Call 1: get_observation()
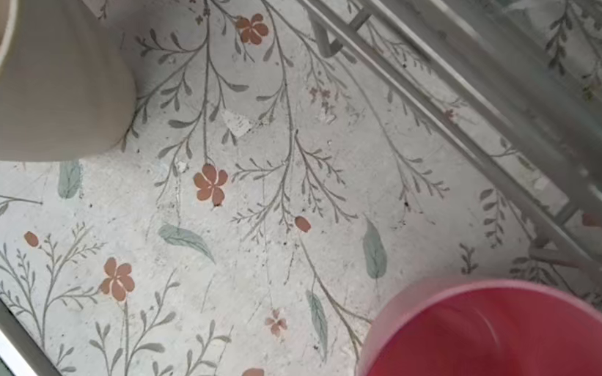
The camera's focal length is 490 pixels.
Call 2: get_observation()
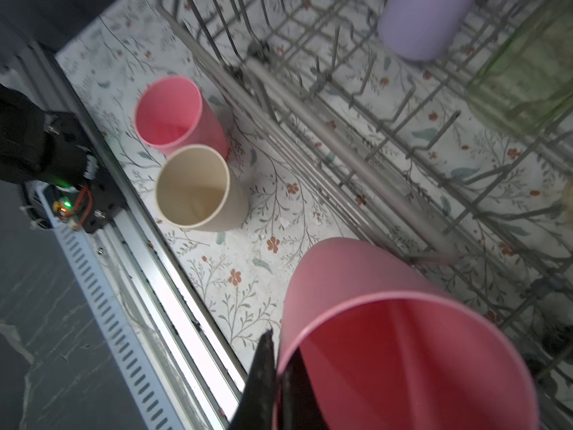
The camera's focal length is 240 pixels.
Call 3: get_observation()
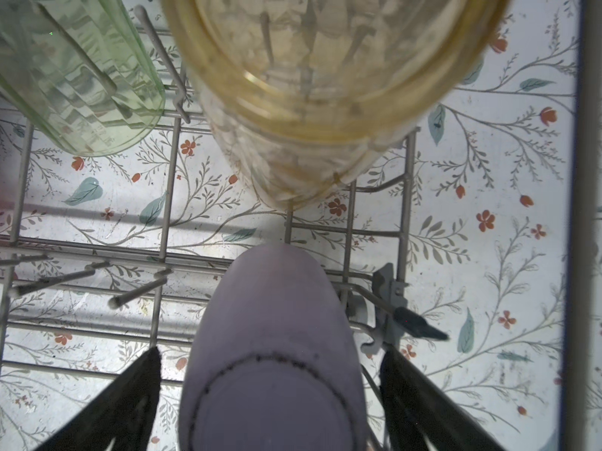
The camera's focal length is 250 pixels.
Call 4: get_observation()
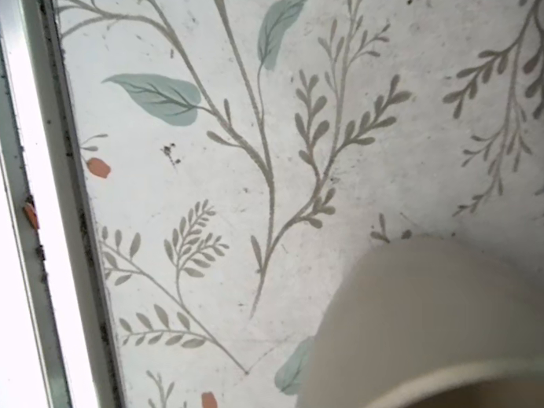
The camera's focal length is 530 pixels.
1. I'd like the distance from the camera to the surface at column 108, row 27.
7.2 inches
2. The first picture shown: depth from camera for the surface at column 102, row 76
7.9 inches
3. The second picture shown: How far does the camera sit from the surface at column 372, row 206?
11.8 inches
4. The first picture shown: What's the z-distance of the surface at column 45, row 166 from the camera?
9.9 inches
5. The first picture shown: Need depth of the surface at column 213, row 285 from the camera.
9.3 inches
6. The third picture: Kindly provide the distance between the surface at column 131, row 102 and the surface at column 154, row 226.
3.7 inches
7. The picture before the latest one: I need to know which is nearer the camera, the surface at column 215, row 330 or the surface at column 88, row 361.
the surface at column 215, row 330
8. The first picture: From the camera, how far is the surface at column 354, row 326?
8.8 inches
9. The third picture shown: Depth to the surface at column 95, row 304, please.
7.6 inches
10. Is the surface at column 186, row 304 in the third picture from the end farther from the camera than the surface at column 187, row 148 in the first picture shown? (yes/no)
yes
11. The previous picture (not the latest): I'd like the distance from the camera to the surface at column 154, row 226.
7.8 inches
